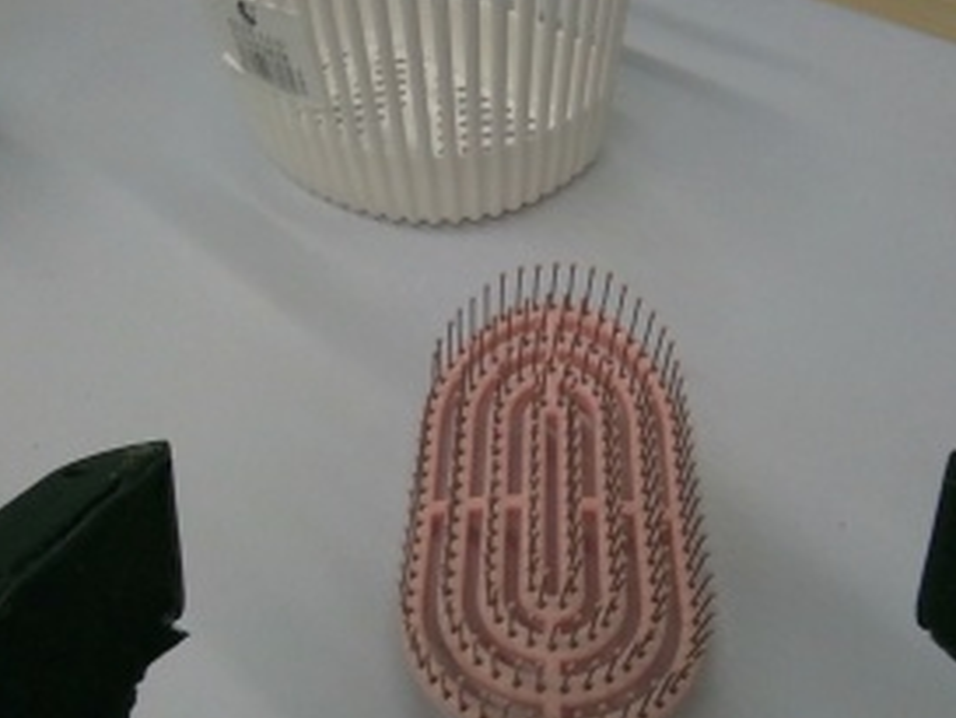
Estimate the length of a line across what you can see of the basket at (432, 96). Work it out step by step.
Physical size ≈ 12.2 cm
Opposite edges: (246, 106), (607, 106)
Size in pixels = 607 - 246 = 361 px
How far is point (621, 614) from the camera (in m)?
0.17
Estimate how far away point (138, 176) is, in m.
0.29
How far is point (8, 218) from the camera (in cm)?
28.2
